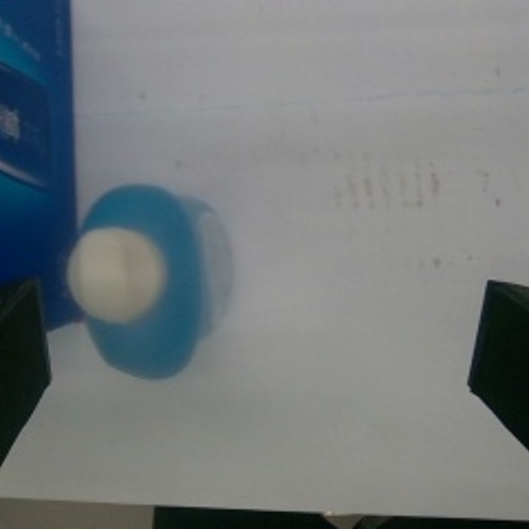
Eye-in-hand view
**Width across the white cap at (117, 270), please. Report lengths in millimeters.**
33

**Please tell me the depth of the blue plastic bottle at (148, 281) as seen from the camera. Report lengths in millimeters.**
162

